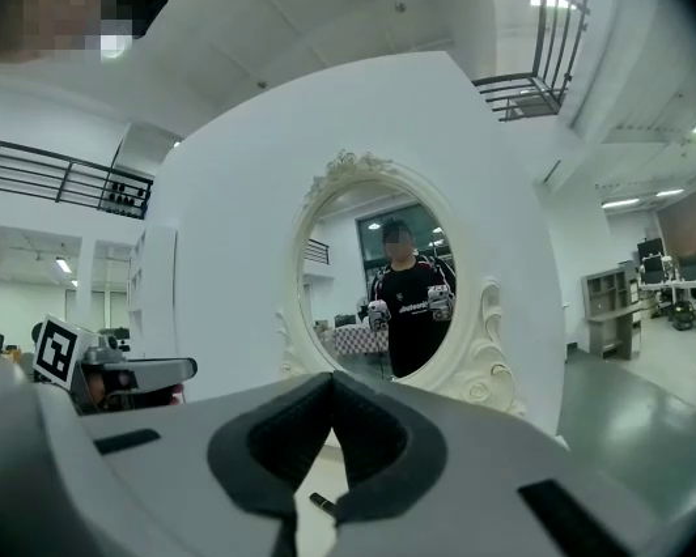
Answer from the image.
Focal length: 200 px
Measured in 3D, the distance from the spot at (174, 148) to the spot at (330, 230) is 308.1 cm.
Measured point to point, the spot at (363, 196) and the spot at (449, 114) are 36.4 cm apart.
Of the pair the spot at (284, 217) and the spot at (156, 276), the one farther out is the spot at (156, 276).
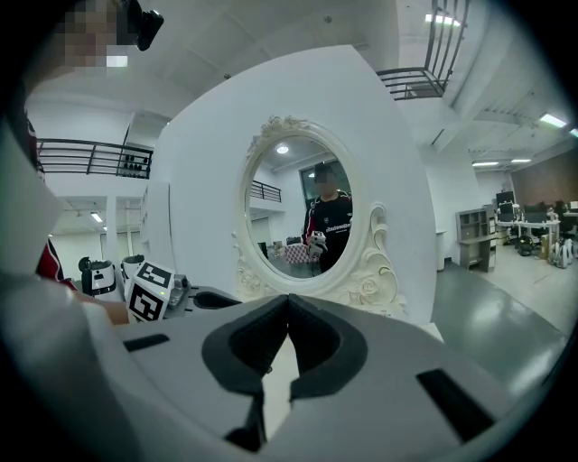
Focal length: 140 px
Measured in 3D, the distance from the spot at (406, 151) to the spot at (238, 255) is 77.8 cm.
Measured point to point, the spot at (359, 115) and the spot at (265, 277) are 70.5 cm apart.
Of the pair the spot at (288, 328) and the spot at (406, 151), the one farther out is the spot at (406, 151).
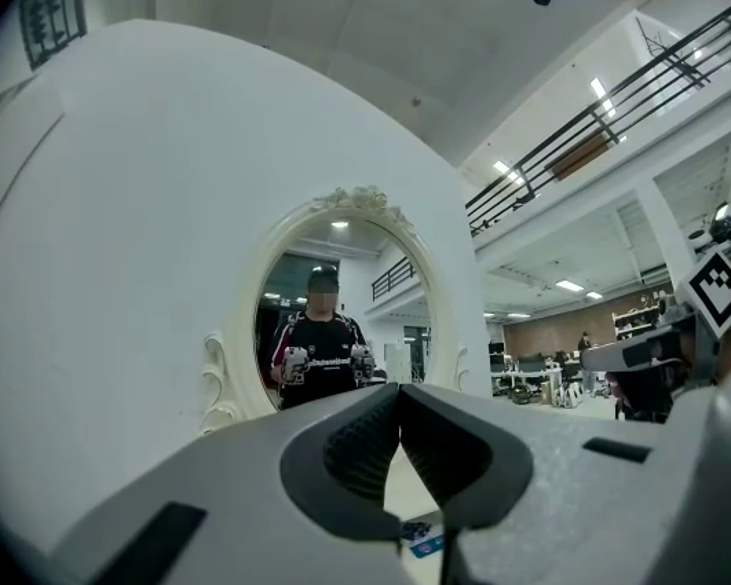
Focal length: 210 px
Measured in 3D, the distance from the spot at (347, 160) to the spot at (263, 216) is 33.2 cm.
Measured point to point, the spot at (237, 198) and the spot at (219, 274) are 19.1 cm apart.
Of the pair the spot at (263, 216) and the spot at (214, 377), the one farther out is the spot at (263, 216).
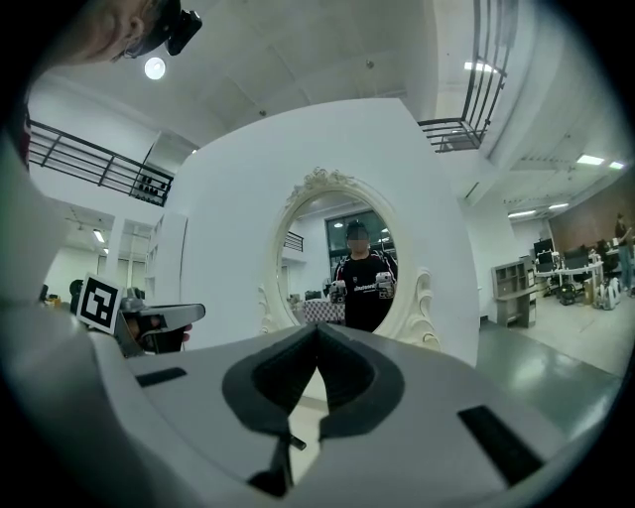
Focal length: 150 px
Measured in 3D, the distance from the spot at (400, 122) to the spot at (181, 235) is 194.7 cm.
Measured point to point, the spot at (401, 320) and the spot at (382, 192) are 40.4 cm apart.
Of the pair the spot at (382, 192) and the spot at (275, 176), the one farther out is the spot at (275, 176).
